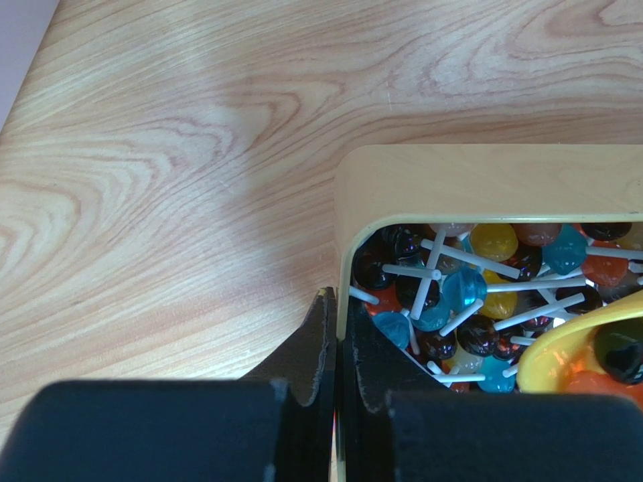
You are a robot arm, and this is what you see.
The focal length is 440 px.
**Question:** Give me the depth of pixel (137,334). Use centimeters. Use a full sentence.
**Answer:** The camera is separated from pixel (137,334) by 21.1 centimeters.

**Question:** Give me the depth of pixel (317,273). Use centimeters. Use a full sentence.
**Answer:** The camera is separated from pixel (317,273) by 20.5 centimeters.

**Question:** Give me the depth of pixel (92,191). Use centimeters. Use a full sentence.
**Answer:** The camera is separated from pixel (92,191) by 18.3 centimeters.

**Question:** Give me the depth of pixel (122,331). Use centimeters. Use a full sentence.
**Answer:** The camera is separated from pixel (122,331) by 20.9 centimeters.

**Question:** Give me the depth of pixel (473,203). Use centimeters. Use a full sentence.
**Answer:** The camera is separated from pixel (473,203) by 10.6 centimeters.

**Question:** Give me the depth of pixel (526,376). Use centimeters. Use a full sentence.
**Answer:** The camera is separated from pixel (526,376) by 14.3 centimeters.

